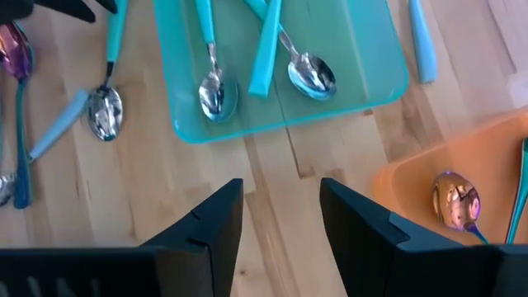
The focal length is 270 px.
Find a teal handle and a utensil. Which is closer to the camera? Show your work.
Teal handle: at (116, 20), depth: about 29.1 cm
Utensil: at (455, 195), depth: about 22.8 cm
Depths: 22.8 < 29.1
Closer: utensil
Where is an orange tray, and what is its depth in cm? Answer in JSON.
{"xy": [479, 155], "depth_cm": 25.8}
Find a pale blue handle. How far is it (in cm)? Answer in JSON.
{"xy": [424, 45], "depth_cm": 26.3}
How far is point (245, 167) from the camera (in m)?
0.273
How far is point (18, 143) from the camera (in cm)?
29.1
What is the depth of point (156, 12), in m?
0.289
